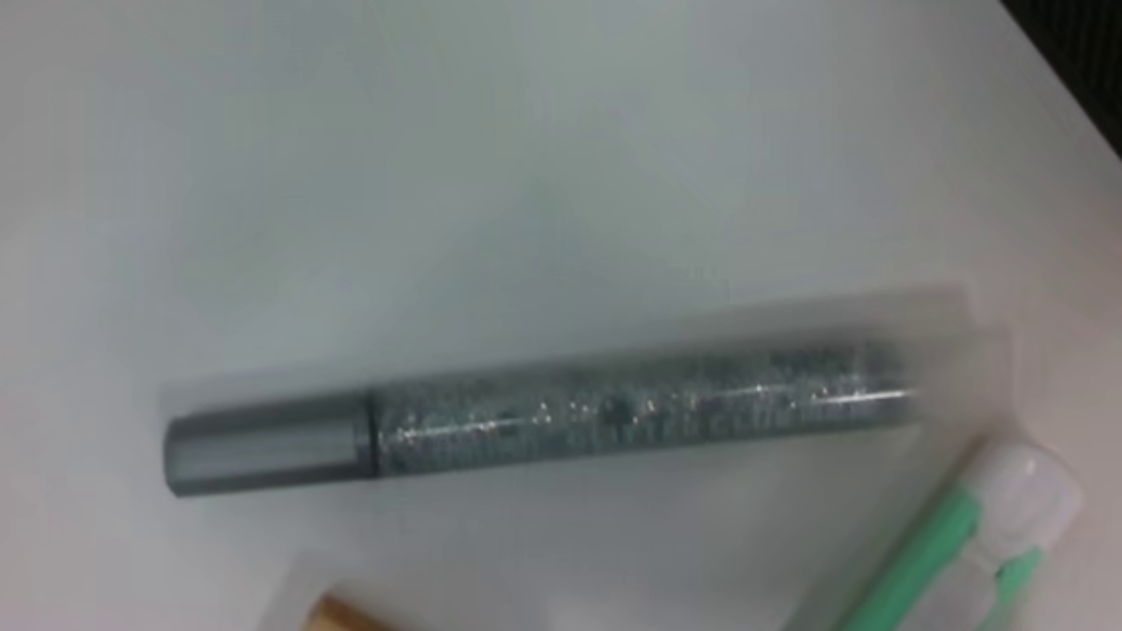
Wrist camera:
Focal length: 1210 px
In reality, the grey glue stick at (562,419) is 1.4 centimeters wide.
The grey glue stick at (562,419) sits 18.7 centimeters from the camera.
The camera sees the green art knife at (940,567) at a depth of 18.2 centimeters.
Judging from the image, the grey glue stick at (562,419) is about 11.4 centimeters long.
